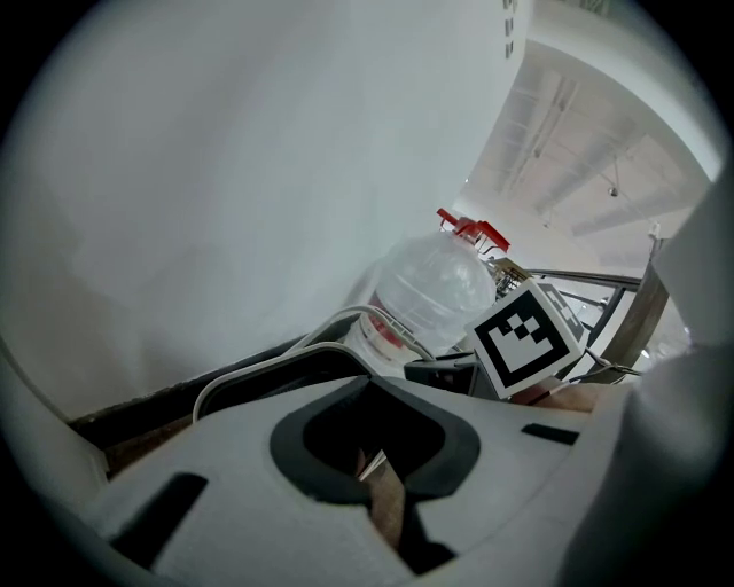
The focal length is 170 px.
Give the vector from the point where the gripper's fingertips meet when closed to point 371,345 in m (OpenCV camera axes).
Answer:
(0.001, 0.075, 0.298)

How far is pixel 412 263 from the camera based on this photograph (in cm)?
36.7

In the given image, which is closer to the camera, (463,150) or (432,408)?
(432,408)

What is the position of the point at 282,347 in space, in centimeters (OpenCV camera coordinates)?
(-19.6, 12.9, 36.8)

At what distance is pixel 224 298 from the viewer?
7.40 inches

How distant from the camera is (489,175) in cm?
369.9

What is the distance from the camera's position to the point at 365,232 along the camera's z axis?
1.187 ft

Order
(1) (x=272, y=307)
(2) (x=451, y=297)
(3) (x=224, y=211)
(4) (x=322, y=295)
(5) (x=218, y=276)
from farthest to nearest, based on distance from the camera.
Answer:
(4) (x=322, y=295) → (2) (x=451, y=297) → (1) (x=272, y=307) → (5) (x=218, y=276) → (3) (x=224, y=211)

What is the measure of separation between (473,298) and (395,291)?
0.166m

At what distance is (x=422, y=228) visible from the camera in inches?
24.69

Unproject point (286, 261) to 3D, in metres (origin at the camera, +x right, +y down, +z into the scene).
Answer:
(-0.121, -0.046, 0.243)

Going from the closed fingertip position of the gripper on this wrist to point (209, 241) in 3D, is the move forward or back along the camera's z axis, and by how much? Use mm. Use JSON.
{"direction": "forward", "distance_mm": 27}

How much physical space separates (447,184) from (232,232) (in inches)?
28.13

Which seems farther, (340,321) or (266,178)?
(340,321)

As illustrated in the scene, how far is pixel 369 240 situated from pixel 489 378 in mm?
353

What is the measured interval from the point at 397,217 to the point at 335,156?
0.266 meters

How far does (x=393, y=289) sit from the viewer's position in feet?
1.243

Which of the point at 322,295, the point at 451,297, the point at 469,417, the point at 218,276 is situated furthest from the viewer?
the point at 322,295

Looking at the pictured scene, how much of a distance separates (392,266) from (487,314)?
0.297 meters

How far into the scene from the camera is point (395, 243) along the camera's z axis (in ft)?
1.683

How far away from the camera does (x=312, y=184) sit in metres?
0.197

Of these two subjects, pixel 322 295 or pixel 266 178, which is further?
pixel 322 295

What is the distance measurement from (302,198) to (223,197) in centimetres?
9.7

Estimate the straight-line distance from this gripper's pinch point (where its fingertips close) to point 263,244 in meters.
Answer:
0.200

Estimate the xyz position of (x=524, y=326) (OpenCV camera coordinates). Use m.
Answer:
(0.109, 0.023, 0.095)

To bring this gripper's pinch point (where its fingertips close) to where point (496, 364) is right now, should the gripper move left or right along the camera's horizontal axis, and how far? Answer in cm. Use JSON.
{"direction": "right", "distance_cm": 8.7}

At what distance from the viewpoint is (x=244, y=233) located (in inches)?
6.56
